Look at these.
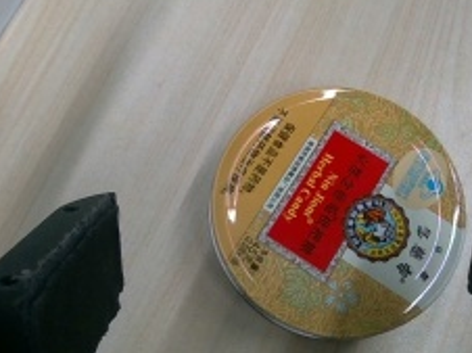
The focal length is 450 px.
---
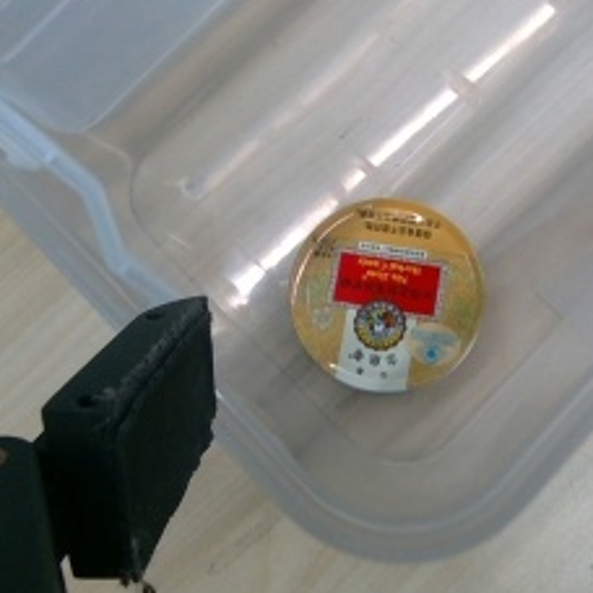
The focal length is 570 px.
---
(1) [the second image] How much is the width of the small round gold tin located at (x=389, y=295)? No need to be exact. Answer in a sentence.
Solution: The small round gold tin located at (x=389, y=295) is approximately 3 in in width.
